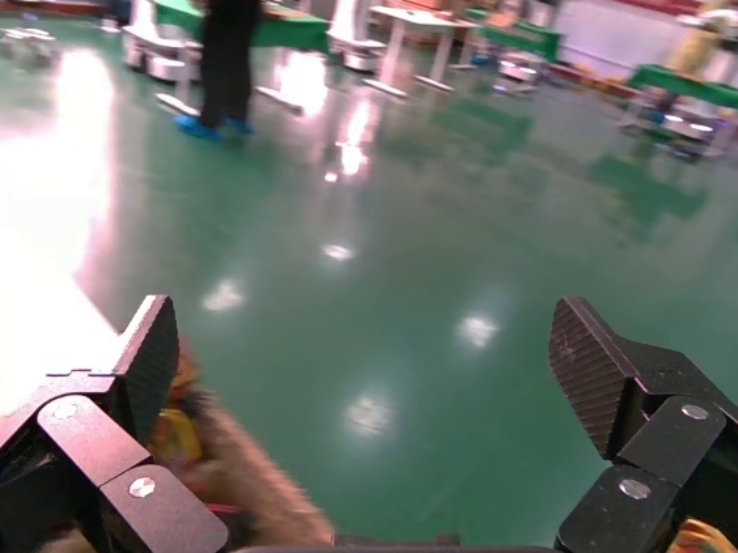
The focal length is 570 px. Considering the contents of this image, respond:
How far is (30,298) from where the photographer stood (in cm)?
86.7

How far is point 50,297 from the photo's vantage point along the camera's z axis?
87.8 centimetres

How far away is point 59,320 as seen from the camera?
33.15 inches

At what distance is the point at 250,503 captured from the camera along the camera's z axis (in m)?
0.412

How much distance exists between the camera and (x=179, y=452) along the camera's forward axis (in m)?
0.427

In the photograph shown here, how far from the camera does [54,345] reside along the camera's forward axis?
2.612ft
